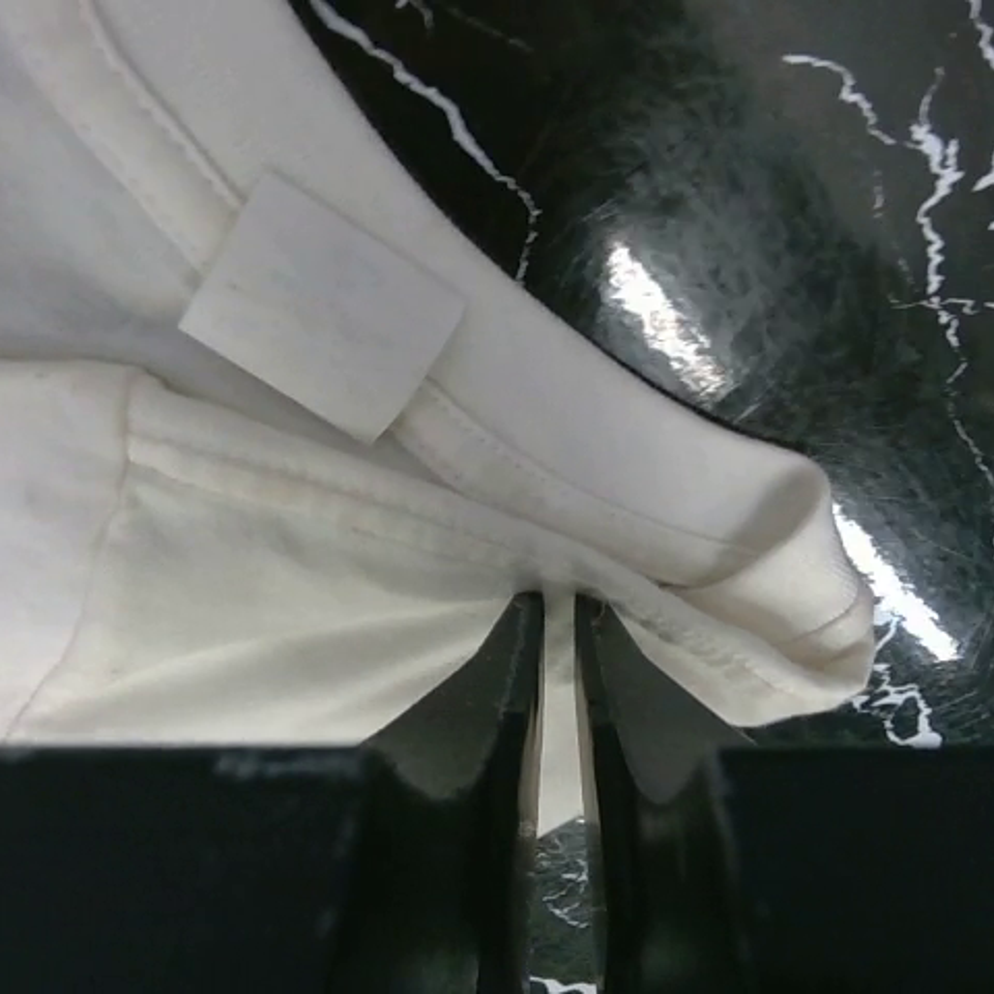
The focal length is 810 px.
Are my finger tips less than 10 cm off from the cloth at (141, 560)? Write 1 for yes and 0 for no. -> 1
